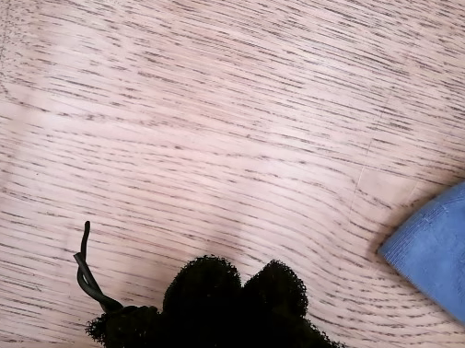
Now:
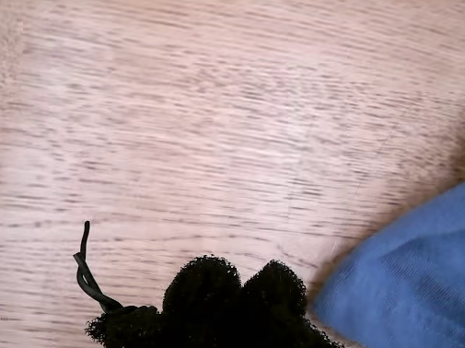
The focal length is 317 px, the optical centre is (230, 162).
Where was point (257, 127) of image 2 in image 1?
[348, 38]
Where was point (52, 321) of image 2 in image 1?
[102, 224]
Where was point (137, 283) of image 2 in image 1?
[196, 197]
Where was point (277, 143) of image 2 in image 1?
[369, 60]
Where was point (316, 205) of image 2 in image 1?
[402, 141]
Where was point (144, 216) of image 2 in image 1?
[207, 125]
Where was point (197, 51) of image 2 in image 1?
out of view
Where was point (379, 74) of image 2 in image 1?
out of view
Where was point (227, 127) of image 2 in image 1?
[313, 33]
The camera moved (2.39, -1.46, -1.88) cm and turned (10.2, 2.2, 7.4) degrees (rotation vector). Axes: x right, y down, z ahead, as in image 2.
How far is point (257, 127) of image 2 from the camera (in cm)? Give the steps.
In image 1: (348, 38)
Lens distortion: small
Without the rotation = (348, 38) rotated by (-10.2, -2.2, -7.4) degrees = (316, 88)
Shift in x = 316 - 257 = 59 px
Pixels from centre = 316 - 230 = 86 px
Depth = (focal length * move right - pixels from centre * move ahead) / shift = (317 * 2.39 - 86 * (-1.88)) / 59 = (757.63 - (-161.68)) / 59 = 919.31 / 59 = 15.6 cm
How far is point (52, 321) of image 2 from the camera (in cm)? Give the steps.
In image 1: (102, 224)
Lens distortion: small
Without the rotation = (102, 224) rotated by (-10.2, -2.2, -7.4) degrees = (93, 305)
Shift in x = 93 - 52 = 41 px
Pixels from centre = 93 - 230 = -137 px
Depth = (focal length * move right - pixels from centre * move ahead) / shift = (317 * 2.39 - (-137) * (-1.88)) / 41 = (757.63 - 257.56) / 41 = 500.07 / 41 = 12.2 cm
